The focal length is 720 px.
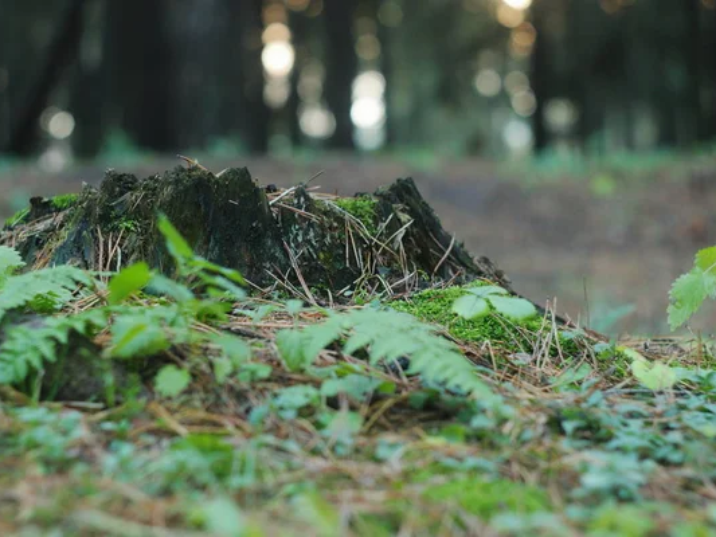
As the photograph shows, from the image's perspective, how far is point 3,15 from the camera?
2536 cm

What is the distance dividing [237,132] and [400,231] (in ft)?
30.1

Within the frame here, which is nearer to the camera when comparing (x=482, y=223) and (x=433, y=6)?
(x=482, y=223)

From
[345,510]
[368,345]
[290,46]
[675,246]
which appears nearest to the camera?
[345,510]

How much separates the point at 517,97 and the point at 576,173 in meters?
31.9

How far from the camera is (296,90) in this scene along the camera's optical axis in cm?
2850

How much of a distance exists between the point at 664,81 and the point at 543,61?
7.44 m

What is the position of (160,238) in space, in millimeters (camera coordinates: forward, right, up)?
(2694, -744, 114)

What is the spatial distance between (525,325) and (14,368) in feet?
6.03

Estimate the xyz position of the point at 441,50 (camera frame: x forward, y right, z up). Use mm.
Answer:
(28703, 3310, 8684)

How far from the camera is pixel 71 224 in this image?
2.88m

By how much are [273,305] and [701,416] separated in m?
1.39

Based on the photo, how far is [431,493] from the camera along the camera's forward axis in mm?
1544

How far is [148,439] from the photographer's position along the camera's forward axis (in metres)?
1.74

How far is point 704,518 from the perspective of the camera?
1524 mm

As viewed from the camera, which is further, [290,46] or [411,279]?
[290,46]

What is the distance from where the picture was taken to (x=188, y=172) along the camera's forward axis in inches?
108

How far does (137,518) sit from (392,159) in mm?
11118

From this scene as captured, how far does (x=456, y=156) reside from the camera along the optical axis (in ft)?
44.1

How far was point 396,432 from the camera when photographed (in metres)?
1.92

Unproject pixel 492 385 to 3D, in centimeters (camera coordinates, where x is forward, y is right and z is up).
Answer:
(220, 41, -36)

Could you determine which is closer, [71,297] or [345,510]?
[345,510]

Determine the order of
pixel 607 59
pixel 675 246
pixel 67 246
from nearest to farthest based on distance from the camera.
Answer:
1. pixel 67 246
2. pixel 675 246
3. pixel 607 59
